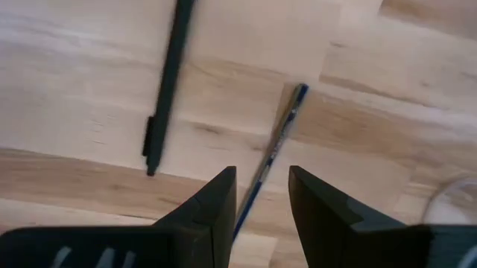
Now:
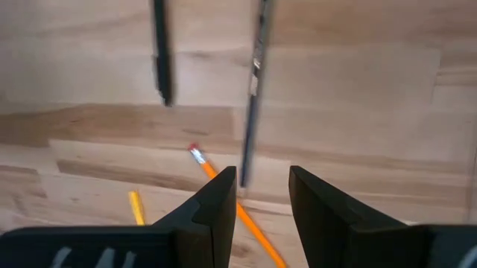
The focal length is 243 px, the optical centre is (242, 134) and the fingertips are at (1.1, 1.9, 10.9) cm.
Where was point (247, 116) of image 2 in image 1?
[247, 196]
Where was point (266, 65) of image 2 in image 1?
[278, 155]
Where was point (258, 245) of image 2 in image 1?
out of view
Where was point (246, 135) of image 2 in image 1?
[243, 211]
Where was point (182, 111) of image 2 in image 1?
[165, 180]
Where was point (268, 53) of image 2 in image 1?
[284, 145]
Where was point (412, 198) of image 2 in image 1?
out of view
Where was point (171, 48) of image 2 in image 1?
[174, 113]
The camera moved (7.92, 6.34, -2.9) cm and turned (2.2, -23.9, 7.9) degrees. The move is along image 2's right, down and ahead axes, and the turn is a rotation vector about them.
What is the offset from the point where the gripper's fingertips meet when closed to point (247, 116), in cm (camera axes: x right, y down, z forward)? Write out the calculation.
In image 1: (247, 196)
Lens distortion: small
With the camera's turn undone = (247, 196) rotated by (-2.2, 23.9, -7.9) degrees = (367, 205)
Shift in x = 367 − 247 = 120 px
Pixels from centre = 367 − 242 = 125 px
Depth = (focal length × move right − pixels from centre × move ahead) / shift = (243 × 7.92 − 125 × (-2.9)) / 120 = (1924.56 − (-362.5)) / 120 = 2287.06 / 120 = 19.1 cm
Right of the camera = (x − centre x) × depth / focal length = (247 − 242) × 19.1 / 243 = 0.4 cm
Down from the camera = (y − centre y) × depth / focal length = (116 − 134) × 19.1 / 243 = -1.4 cm
Offset = (right, down, depth) − fingertips = (0.4, -1.4, 19.1) − (1.1, 1.9, 10.9) = (-0.7, -3.3, 8.2) cm
Is that point where the fingertips would close? no
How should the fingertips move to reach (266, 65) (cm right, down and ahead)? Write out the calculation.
In image 1: (278, 155)
Lens distortion: small
With the camera's turn undone = (278, 155) rotated by (-2.2, 23.9, -7.9) degrees = (400, 155)
Shift in x = 400 − 266 = 134 px
Pixels from centre = 400 − 242 = 158 px
Depth = (focal length × move right − pixels from centre × move ahead) / shift = (243 × 7.92 − 158 × (-2.9)) / 134 = (1924.56 − (-458.2)) / 134 = 2382.76 / 134 = 17.8 cm
Right of the camera = (x − centre x) × depth / focal length = (266 − 242) × 17.8 / 243 = 1.8 cm
Down from the camera = (y − centre y) × depth / focal length = (65 − 134) × 17.8 / 243 = -5.1 cm
Offset = (right, down, depth) − fingertips = (1.8, -5.1, 17.8) − (1.1, 1.9, 10.9) = (0.7, -7.0, 6.9) cm
Is that point where the fingertips would close? no
